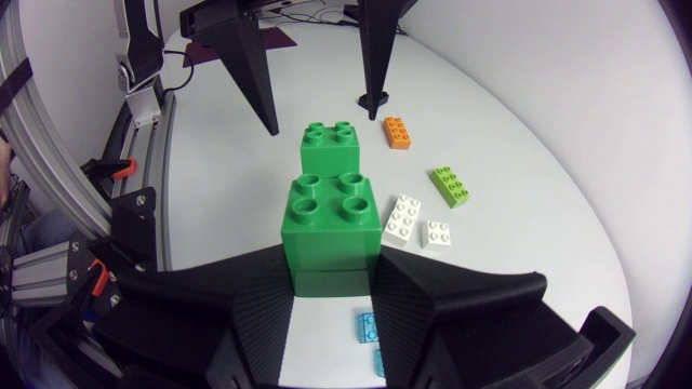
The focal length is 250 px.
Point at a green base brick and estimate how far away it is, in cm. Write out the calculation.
Pixel: (330, 228)
Edges: (283, 221), (378, 221)
Size in pixels = 378 - 283 = 95 px
True size ≈ 3.0 cm
Distance from the camera = focal length × true size / size in pixels = 250 × 3.0 / 95 = 7.9 cm
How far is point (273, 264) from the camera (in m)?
0.066
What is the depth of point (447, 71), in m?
0.691
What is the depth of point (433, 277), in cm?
5.2
